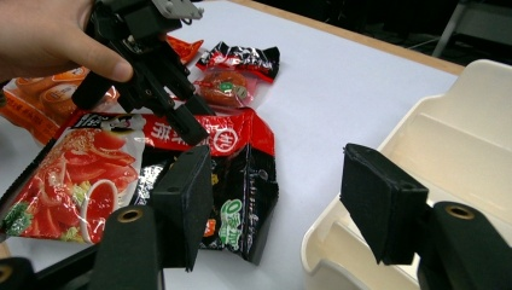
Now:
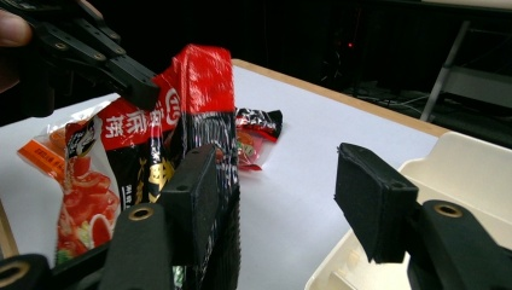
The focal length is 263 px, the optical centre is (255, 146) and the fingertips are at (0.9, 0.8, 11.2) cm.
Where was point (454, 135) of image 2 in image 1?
[484, 64]
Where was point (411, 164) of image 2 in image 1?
[426, 102]
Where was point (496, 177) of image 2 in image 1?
out of view
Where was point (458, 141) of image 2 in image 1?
[488, 72]
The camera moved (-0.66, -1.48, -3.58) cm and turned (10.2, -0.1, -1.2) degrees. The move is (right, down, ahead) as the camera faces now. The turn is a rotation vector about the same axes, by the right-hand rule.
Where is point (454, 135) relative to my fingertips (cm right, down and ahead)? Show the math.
Match in image 1: (484, 64)
Lens distortion: small
With the camera's turn undone = (484, 64) rotated by (-10.2, 0.1, 1.2) degrees = (478, 118)
Disparity in x = 478 - 454 = 24 px
Pixels from centre = 478 - 255 = 223 px
Depth = (focal length · move right - pixels from centre · move ahead) / disparity = (263 · (-0.66) - 223 · (-3.58)) / 24 = (-173.58 - (-798.34)) / 24 = 624.76 / 24 = 26.0 cm
Right of the camera ≈ 20.0 cm
Down from the camera ≈ -1.0 cm
From the fingertips = (right, down, depth) - fingertips = (20.0, -1.0, 26.0) - (0.9, 0.8, 11.2) = (19.1, -1.8, 14.8) cm
Between the fingers? no
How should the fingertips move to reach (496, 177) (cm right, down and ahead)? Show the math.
Match in image 1: out of view, so can't triangulate
Estimated depth ≈ 24.8 cm
Right of the camera ≈ 23.0 cm
Down from the camera ≈ 3.0 cm
From the fingertips = (right, down, depth) - fingertips = (23.0, 3.0, 24.8) - (0.9, 0.8, 11.2) = (22.1, 2.2, 13.6) cm
Between the fingers? no
